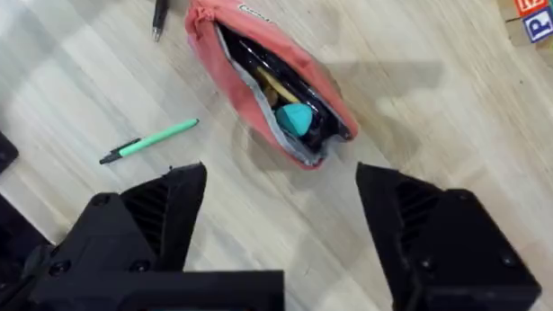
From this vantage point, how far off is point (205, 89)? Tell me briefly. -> Its depth is about 413 mm.
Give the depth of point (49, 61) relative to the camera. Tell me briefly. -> 418 mm from the camera.
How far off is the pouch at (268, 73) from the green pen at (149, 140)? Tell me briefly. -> Around 180 mm, point to point.
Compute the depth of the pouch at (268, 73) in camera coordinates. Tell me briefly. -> Maybe 373 mm.
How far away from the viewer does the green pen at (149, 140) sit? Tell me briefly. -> It's about 427 mm away.
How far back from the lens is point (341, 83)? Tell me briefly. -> Approximately 399 mm.
